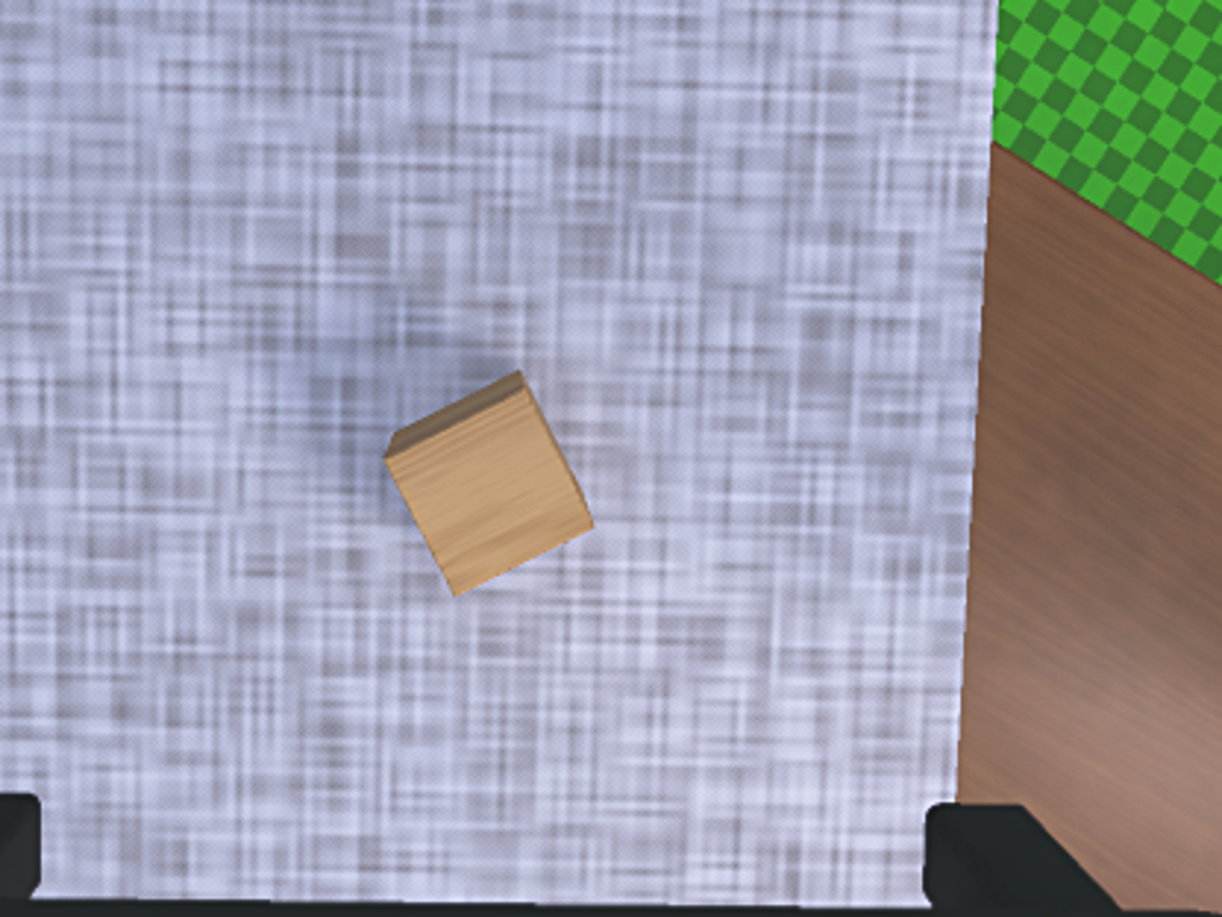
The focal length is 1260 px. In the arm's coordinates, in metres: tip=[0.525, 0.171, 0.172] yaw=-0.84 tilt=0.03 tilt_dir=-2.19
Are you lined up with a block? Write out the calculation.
Block: pixel (486, 483)
Going straight down, the gripper lands at: (485, 450)
Error right in the image ≈ 0.001 m
Error up in the image ≈ -0.011 m
Image right, in the arm's axes = (cos(yaw), sin(yaw)) = (cos(-0.84), sin(-0.84)) = (0.667, -0.745)
Image up, in the arm's axes = (-sin(yaw), cos(yaw)) = (0.745, 0.667)
Move = error right × image right + error up × image up = 0.001 × (0.667, -0.745) + (-0.011) × (0.745, 0.667) = (-0.008, -0.008) m
Goal = tip + move = (0.525, 0.171) + (-0.008, -0.008) = (0.517, 0.163) m
Distance to move = √((-0.008)² + (-0.008)²) = 0.011 m
Lined up (within 0.02 m)? 0.011 < 0.02, so yes
